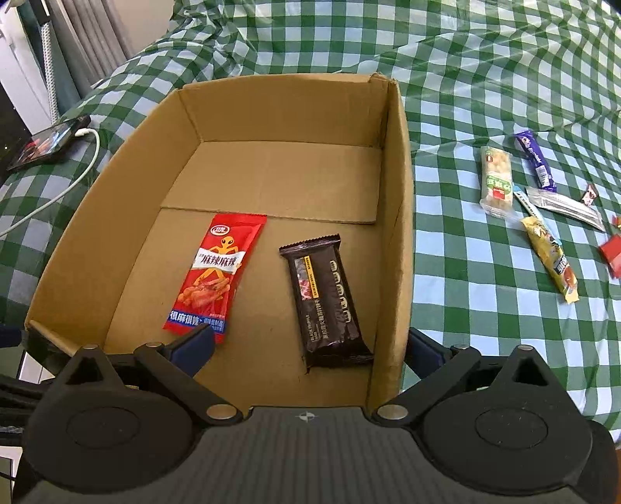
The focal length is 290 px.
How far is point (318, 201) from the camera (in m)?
0.305
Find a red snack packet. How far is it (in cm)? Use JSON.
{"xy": [215, 271], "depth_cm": 25.9}
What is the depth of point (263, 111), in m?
0.332
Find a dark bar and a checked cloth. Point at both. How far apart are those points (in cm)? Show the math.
Dark bar: at (326, 302), depth ≈ 22.5 cm
Checked cloth: at (485, 78), depth ≈ 36.9 cm
Difference across the image ≈ 46.8 cm
Depth difference = 36.9 − 22.5 = 14.4 cm
Total distance = √(difference across the image² + depth difference²) = √(46.8² + 14.4²) = 49.0 cm
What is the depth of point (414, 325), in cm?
25.0
